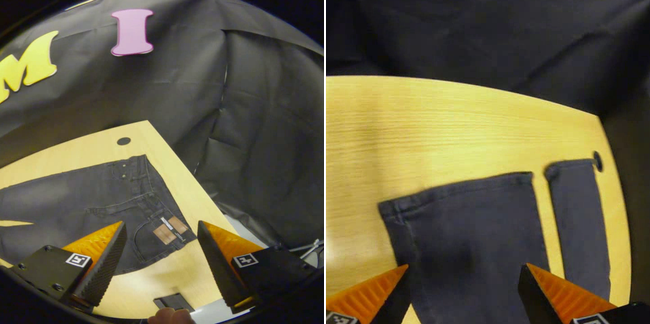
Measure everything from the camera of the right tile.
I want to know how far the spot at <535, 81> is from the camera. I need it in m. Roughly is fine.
0.68 meters

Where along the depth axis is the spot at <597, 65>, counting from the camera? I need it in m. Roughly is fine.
0.55 meters

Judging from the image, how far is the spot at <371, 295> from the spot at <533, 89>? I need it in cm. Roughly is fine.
76 centimeters

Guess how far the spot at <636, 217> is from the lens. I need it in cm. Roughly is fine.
50 centimeters

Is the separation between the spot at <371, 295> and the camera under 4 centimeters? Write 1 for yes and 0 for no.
0

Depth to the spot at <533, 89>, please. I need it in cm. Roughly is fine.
71 centimeters

